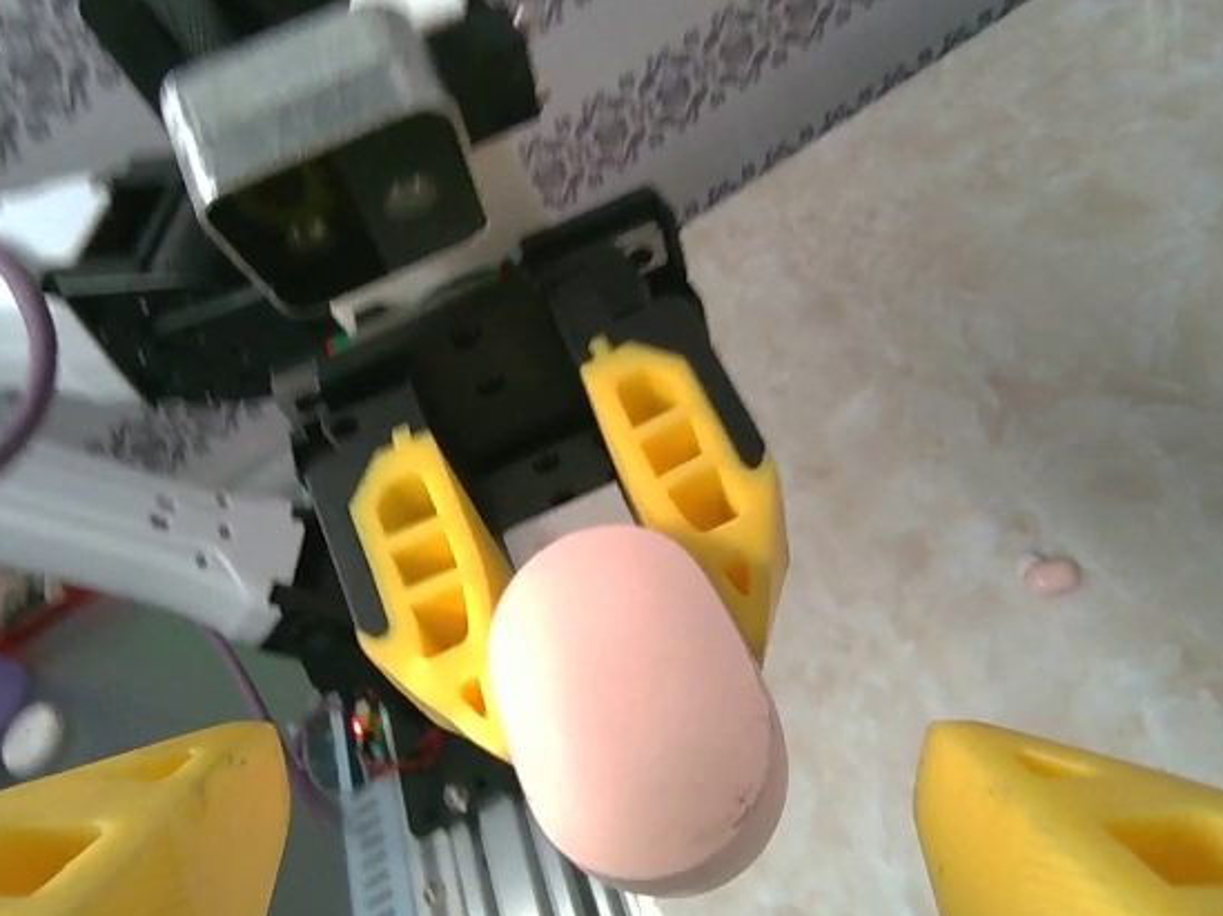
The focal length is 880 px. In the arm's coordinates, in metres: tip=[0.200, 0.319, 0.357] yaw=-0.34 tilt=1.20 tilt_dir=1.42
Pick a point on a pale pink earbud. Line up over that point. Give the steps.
Pale pink earbud: pixel (1048, 576)
Where the gripper would land: (715, 849)
Offset right in the image ≈ 0.078 m
Offset up in the image ≈ 0.187 m
Image right, in the arm's axes = (cos(yaw), sin(yaw)) = (cos(-0.34), sin(-0.34)) = (0.943, -0.333)
Image up, in the arm's axes = (-sin(yaw), cos(yaw)) = (0.333, 0.943)
Move = offset right · image right + offset up · image up = 0.078 · (0.943, -0.333) + 0.187 · (0.333, 0.943) = (0.136, 0.150) m
Goal = tip + move = (0.200, 0.319) + (0.136, 0.150) = (0.336, 0.469) m
Distance to move = √(0.136² + 0.150²) = 0.202 m
Lined up already (within 0.02 m)? 0.202 ≥ 0.02, so no
